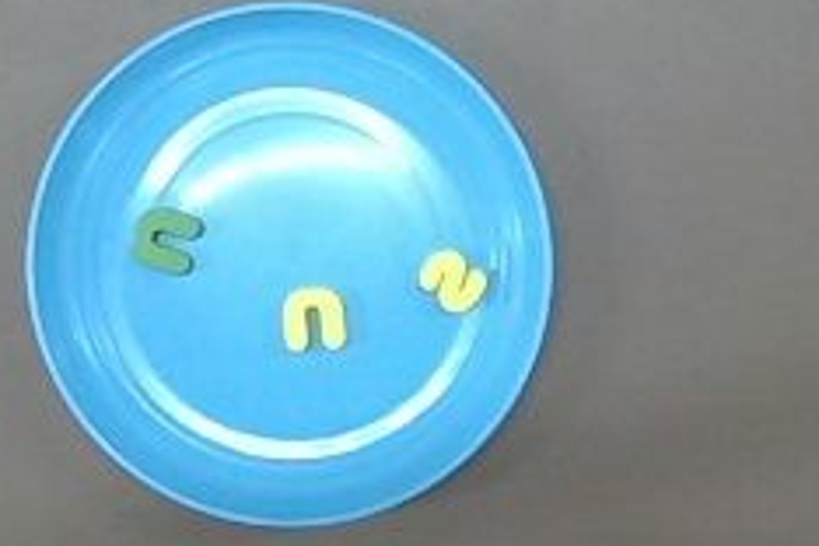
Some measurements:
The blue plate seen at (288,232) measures 20cm across.
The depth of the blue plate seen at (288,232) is 53cm.
